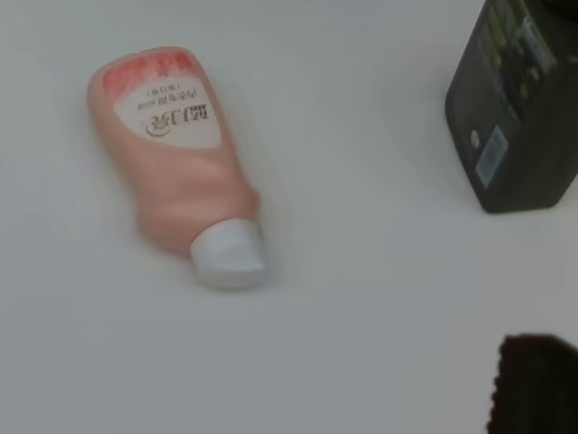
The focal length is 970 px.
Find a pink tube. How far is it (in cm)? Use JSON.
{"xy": [180, 168], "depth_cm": 39.8}
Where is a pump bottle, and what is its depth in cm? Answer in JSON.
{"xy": [548, 88], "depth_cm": 35.3}
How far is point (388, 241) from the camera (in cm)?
41.3
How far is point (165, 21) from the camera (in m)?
0.486
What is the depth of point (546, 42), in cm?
34.9
